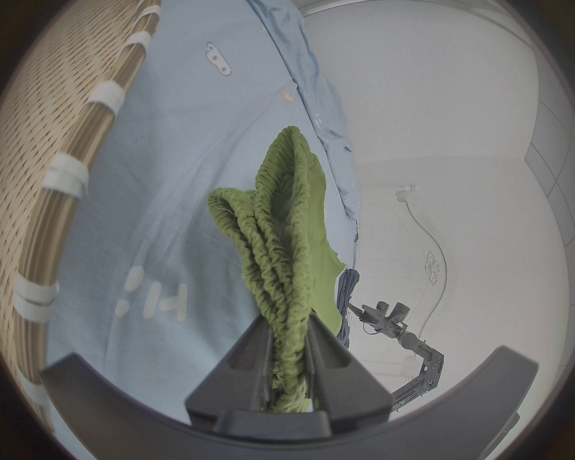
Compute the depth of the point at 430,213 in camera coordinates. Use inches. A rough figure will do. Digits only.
37
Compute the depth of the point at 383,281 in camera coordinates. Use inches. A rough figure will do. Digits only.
35
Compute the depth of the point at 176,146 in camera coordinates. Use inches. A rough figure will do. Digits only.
4
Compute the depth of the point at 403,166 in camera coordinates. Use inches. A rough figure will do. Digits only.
50
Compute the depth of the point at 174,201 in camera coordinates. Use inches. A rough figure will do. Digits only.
4
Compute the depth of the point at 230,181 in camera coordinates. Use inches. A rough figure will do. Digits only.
6
